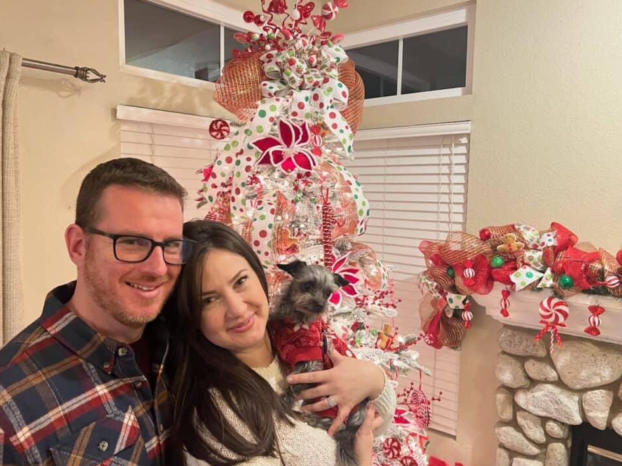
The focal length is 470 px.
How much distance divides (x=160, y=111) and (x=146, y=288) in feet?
5.32

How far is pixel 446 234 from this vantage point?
2816 millimetres

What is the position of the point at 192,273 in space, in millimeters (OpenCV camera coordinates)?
(-274, 94, 1078)

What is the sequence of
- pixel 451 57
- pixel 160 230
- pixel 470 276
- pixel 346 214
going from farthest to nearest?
pixel 451 57 → pixel 470 276 → pixel 346 214 → pixel 160 230

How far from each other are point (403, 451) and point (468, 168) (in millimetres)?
1547

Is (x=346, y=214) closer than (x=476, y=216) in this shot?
Yes

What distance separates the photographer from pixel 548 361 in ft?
7.84

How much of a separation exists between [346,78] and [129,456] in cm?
179

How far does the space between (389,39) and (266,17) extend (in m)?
1.27

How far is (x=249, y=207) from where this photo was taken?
5.96 feet

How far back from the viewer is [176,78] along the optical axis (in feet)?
8.23

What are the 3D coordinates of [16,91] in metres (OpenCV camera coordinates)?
(-1.14, -0.55, 1.79)

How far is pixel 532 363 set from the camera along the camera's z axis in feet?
7.93

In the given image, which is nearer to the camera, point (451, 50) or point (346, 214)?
point (346, 214)

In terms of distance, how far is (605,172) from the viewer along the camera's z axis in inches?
87.8

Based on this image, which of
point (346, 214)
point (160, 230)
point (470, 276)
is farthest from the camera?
point (470, 276)

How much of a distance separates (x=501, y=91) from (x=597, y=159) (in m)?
0.60

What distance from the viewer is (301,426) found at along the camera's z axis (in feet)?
3.71

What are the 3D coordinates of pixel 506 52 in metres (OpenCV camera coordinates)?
(1.04, -0.97, 2.50)

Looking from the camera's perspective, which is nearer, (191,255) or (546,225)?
(191,255)

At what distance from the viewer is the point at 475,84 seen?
8.57ft

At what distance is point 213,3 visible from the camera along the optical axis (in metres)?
2.65

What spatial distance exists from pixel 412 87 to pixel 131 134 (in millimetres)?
1728
